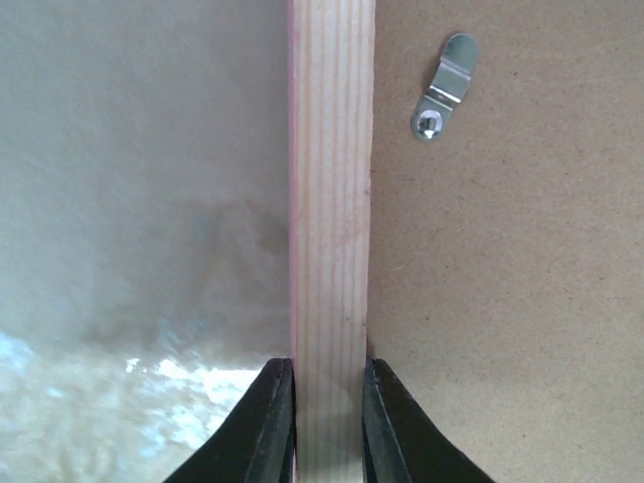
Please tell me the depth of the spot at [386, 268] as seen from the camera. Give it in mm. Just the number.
110
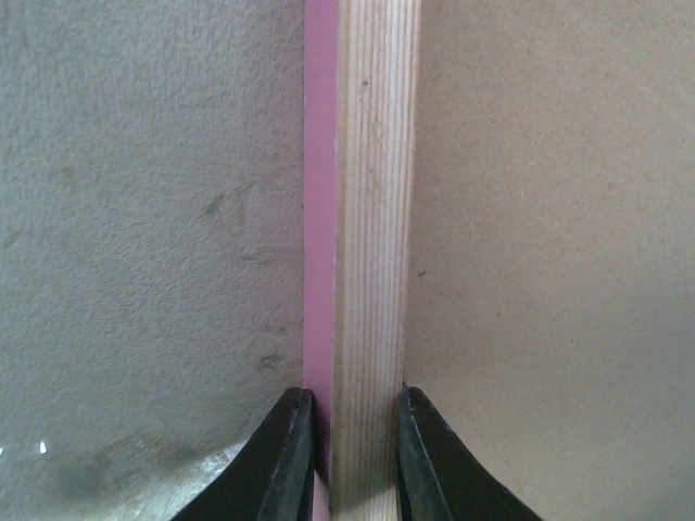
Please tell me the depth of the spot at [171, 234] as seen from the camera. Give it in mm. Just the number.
82
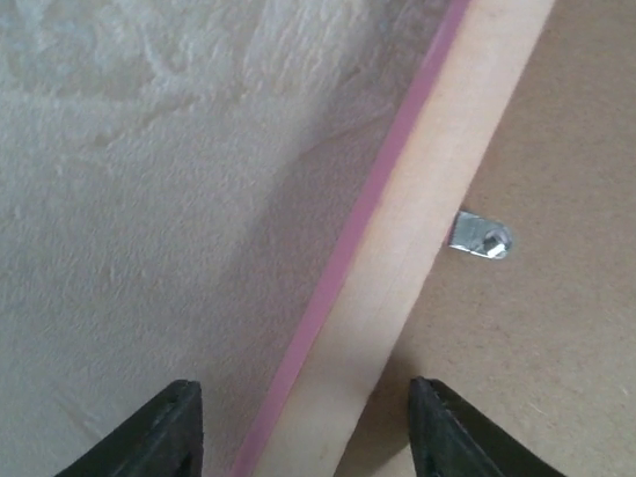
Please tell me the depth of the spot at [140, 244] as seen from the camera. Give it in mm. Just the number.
97
